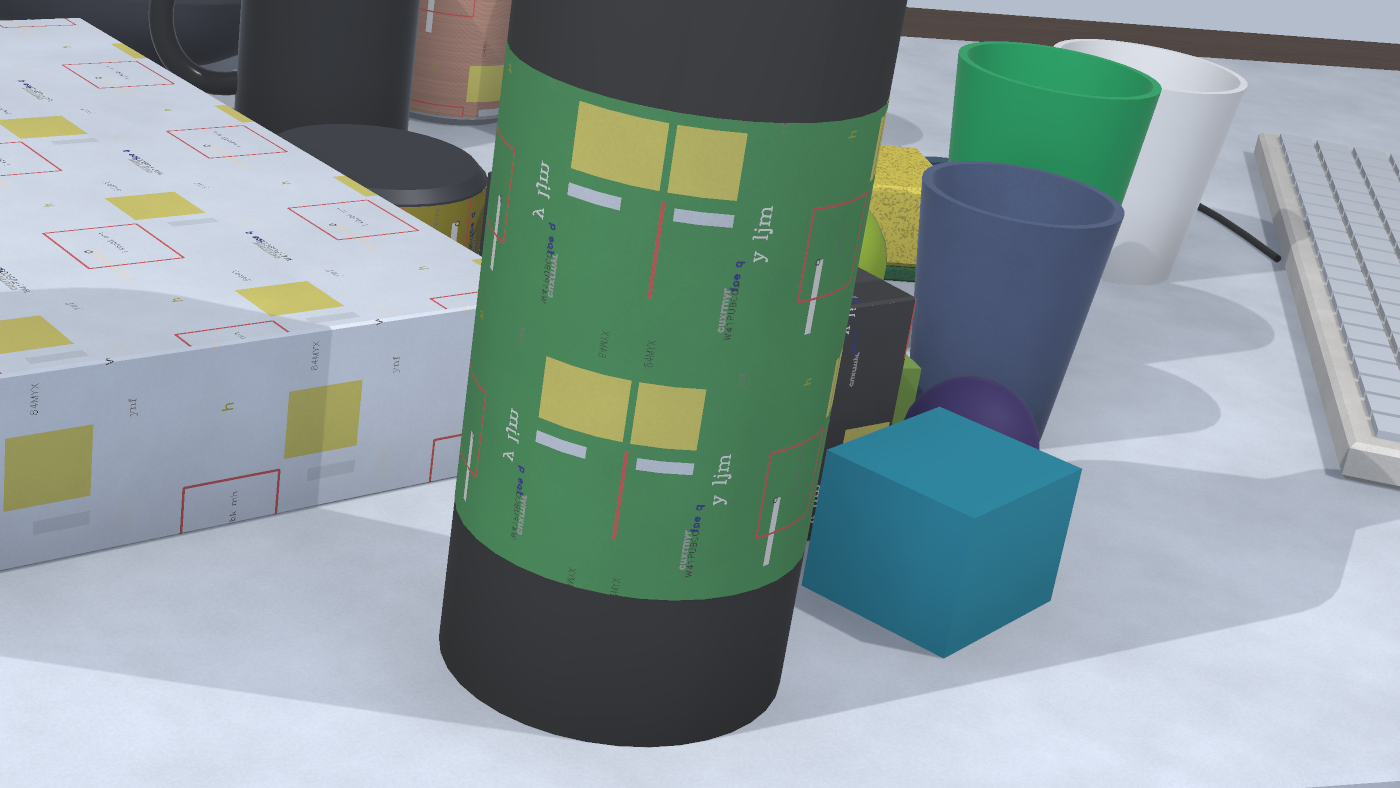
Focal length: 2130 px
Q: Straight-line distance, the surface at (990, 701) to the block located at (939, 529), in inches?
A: Approx. 1.8 inches
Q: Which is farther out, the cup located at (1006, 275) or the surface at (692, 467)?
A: The cup located at (1006, 275)
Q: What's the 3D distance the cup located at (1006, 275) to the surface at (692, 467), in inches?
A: Approx. 8.8 inches
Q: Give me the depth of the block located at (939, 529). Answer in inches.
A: Approx. 22.1 inches
